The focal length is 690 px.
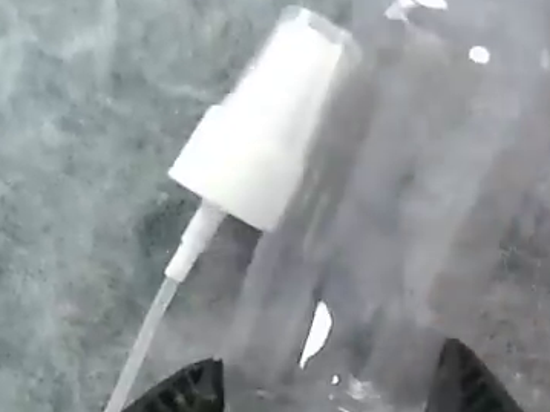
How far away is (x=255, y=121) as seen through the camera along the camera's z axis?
0.146 meters

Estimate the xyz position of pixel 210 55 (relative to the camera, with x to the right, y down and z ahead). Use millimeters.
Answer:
(-14, -33, 158)

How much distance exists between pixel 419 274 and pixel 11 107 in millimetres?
99

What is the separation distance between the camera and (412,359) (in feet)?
0.486

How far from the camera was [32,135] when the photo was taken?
0.542ft

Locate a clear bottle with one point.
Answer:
(420,173)

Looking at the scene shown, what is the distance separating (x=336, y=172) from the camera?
15.0 centimetres

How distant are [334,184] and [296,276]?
0.022 m

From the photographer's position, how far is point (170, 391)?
0.127 m

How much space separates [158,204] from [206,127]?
2.2cm

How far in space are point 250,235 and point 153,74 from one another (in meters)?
0.042

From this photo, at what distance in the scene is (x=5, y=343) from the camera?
16.6 centimetres

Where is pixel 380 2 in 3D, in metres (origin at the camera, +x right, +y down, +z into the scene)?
(0.023, -0.043, 0.150)

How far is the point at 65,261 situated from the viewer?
163 millimetres

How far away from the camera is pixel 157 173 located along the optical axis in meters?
0.160
